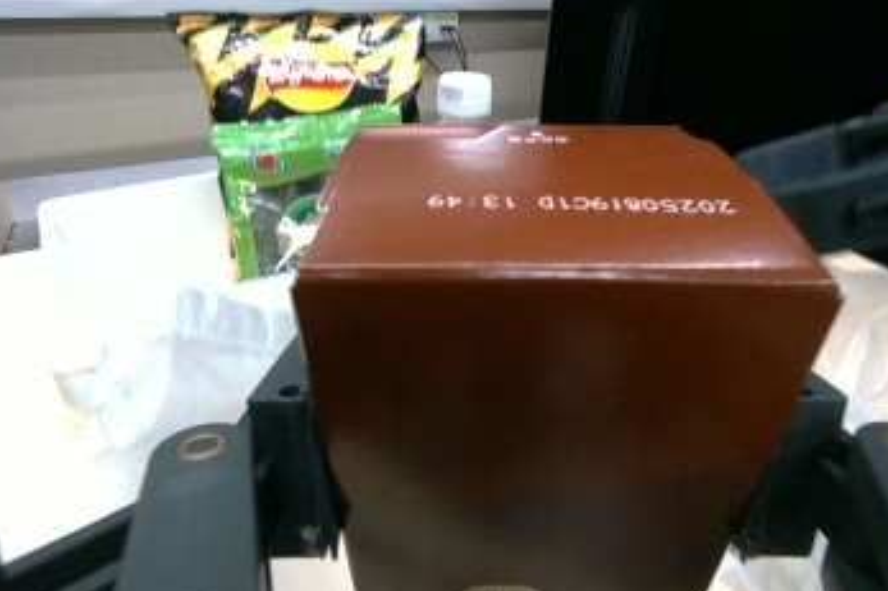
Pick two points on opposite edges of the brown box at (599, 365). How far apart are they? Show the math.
True span ≈ 5.2 cm
Opposite edges: (310, 365), (809, 365)
Span in pixels = 809 − 310 = 499 px
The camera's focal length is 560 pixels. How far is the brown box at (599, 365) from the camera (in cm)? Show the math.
Depth = focal length × true span / span in pixels = 560 × 5.2 / 499 = 5.8 cm
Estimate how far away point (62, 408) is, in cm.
31.3
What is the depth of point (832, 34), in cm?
103.3
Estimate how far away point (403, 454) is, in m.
0.07
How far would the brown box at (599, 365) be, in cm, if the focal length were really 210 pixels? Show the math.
Depth = focal length × true span / span in pixels = 210 × 5.2 / 499 = 2.2 cm
